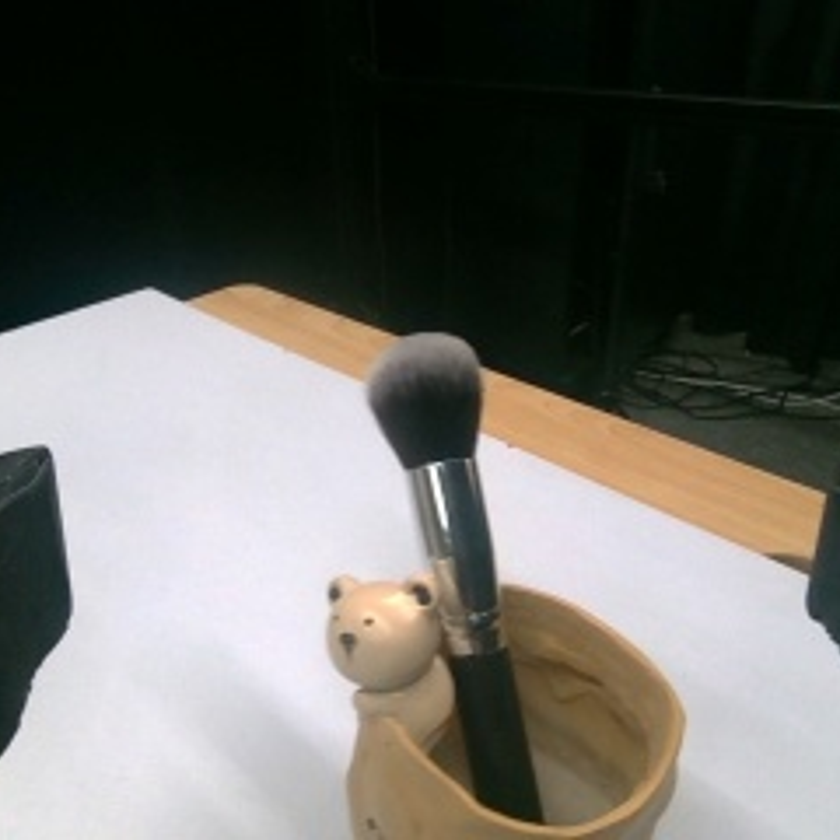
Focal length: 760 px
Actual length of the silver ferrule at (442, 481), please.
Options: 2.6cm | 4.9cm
4.9cm
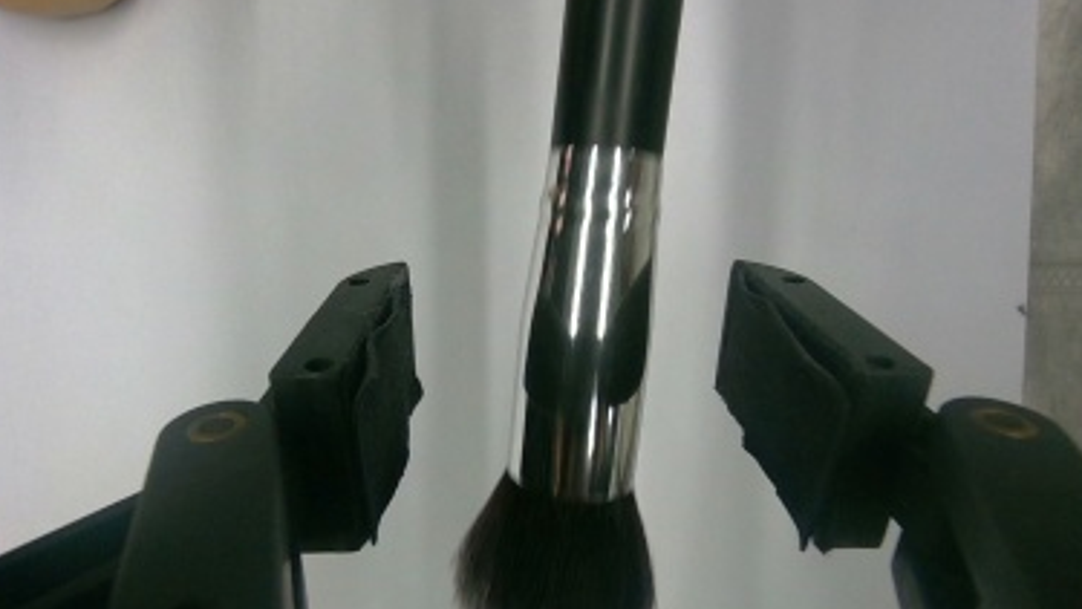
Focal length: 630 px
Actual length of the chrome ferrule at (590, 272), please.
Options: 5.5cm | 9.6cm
5.5cm
